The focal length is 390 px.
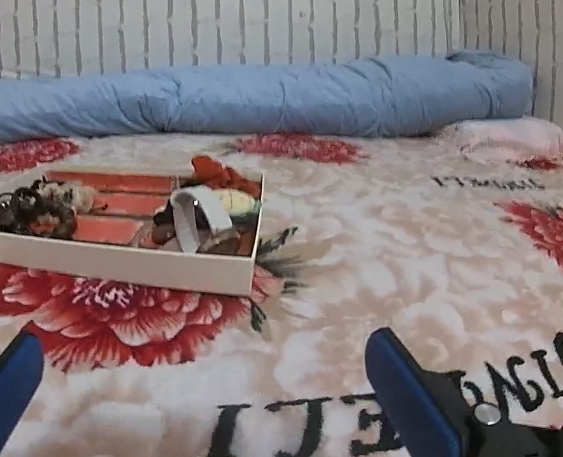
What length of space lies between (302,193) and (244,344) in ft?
0.99

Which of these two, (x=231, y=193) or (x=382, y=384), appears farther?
(x=231, y=193)

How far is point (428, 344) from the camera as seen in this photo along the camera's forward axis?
25.8 centimetres

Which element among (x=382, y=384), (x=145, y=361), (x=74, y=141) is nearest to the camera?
(x=382, y=384)

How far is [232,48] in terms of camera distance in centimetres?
120.8

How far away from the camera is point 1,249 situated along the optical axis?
11.58 inches

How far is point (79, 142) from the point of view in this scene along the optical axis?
30.58 inches

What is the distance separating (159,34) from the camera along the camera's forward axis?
1.14 metres

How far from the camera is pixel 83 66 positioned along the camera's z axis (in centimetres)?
113.2

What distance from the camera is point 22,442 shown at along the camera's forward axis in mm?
151

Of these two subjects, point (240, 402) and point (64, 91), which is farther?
point (64, 91)

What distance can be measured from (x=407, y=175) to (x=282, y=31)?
831 millimetres

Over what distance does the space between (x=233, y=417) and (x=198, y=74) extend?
89.5 centimetres

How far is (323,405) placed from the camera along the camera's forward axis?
0.21 metres

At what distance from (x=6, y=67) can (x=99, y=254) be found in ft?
4.18

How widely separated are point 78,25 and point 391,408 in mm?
1407

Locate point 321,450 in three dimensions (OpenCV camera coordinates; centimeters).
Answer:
(2.5, 11.4, 17.9)

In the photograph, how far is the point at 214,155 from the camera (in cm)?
70.6

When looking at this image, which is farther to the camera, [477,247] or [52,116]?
[52,116]

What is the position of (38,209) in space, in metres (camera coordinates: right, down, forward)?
(-0.263, -0.020, 0.369)

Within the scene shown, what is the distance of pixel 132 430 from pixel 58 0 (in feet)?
4.55

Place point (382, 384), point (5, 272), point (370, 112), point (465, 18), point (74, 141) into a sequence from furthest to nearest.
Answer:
point (465, 18), point (370, 112), point (74, 141), point (5, 272), point (382, 384)

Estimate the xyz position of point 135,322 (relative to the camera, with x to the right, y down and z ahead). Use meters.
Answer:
(-0.104, 0.069, 0.265)
